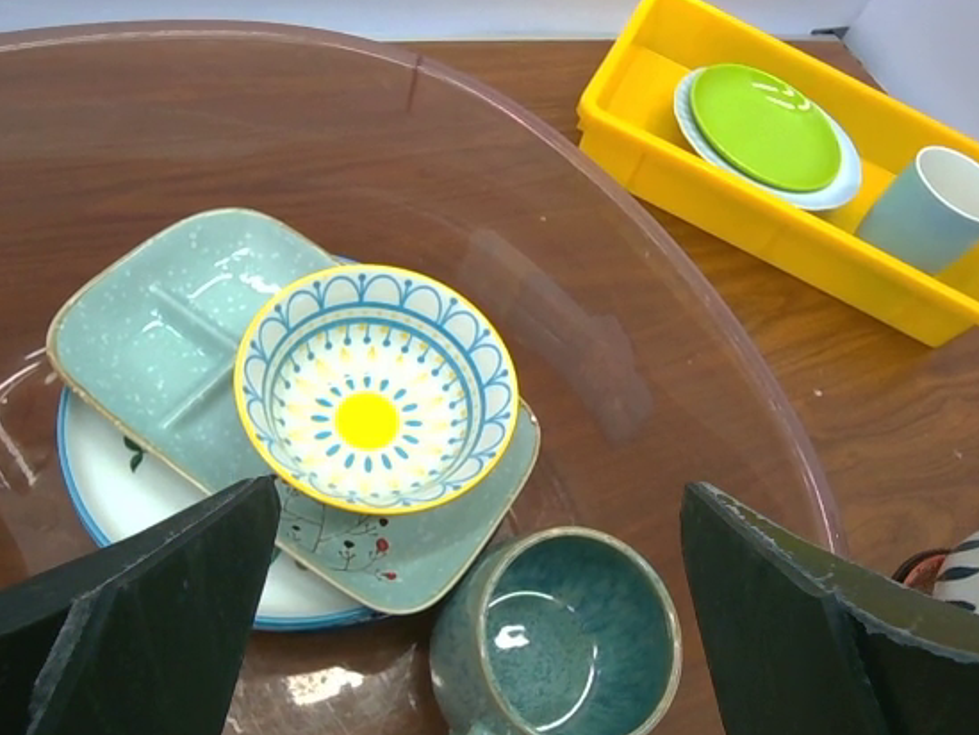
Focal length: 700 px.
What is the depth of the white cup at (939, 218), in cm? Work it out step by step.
Real span ≈ 7.8 cm
Opposite edges: (895, 178), (972, 247)
Span in pixels = √((972 - 895)² + (247 - 178)²) = 103 px
Distance from the camera = focal length × real span / span in pixels = 700 × 7.8 / 103 = 53.0 cm
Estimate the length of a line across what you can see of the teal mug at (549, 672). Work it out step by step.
Real span ≈ 10.6 cm
Opposite edges: (430, 657), (676, 689)
Span in pixels = √((676 - 430)² + (689 - 657)²) = 248 px
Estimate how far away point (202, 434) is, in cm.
31.3
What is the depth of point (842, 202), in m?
0.589
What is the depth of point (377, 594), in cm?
29.3
